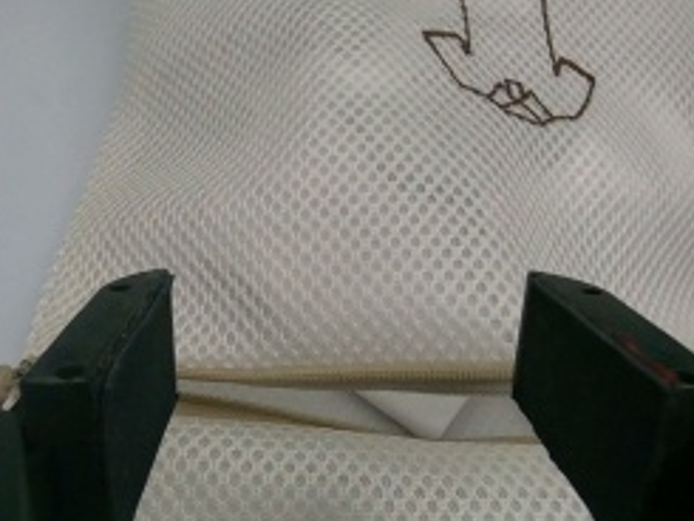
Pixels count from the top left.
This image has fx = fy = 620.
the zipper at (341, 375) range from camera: 153 mm
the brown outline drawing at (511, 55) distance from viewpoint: 211 mm
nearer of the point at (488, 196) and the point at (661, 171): the point at (488, 196)
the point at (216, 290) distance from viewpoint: 163 mm
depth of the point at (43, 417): 65 mm
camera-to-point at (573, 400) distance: 86 mm
